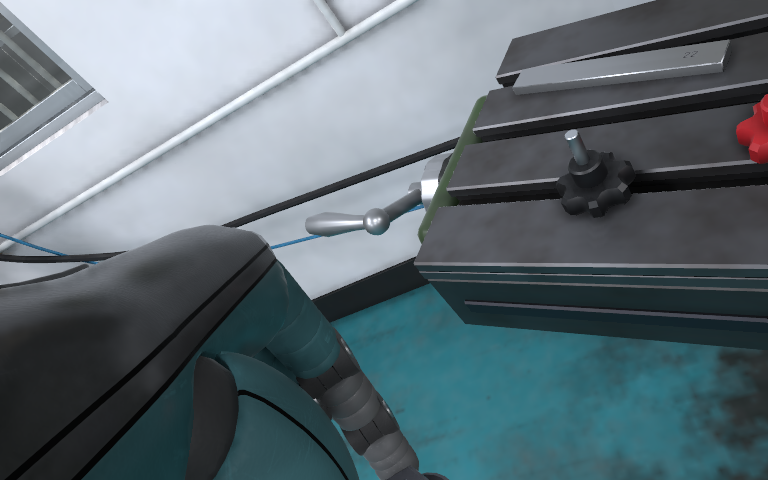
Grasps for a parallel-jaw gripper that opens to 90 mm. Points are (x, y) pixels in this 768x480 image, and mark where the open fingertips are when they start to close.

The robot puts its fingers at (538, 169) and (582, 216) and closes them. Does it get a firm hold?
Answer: No

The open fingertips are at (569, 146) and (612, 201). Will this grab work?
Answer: Yes

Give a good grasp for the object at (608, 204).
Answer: [[549, 194], [622, 143]]

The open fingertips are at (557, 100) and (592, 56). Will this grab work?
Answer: Yes

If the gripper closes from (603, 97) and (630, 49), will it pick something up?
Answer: Yes

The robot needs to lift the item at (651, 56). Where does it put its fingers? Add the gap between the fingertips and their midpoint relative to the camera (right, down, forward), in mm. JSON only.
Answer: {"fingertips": [[601, 94], [621, 52]], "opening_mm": 44, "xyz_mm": [163, -119, 419]}

